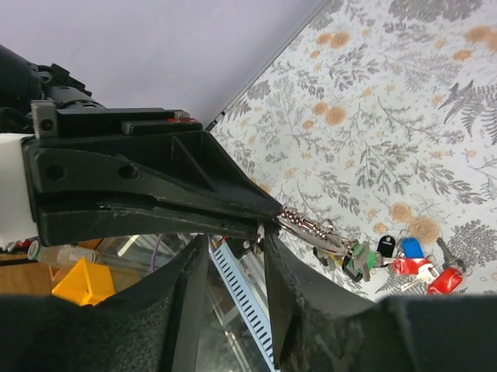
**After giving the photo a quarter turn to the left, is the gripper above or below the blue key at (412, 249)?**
below

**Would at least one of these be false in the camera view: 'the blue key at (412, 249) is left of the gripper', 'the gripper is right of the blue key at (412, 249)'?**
yes

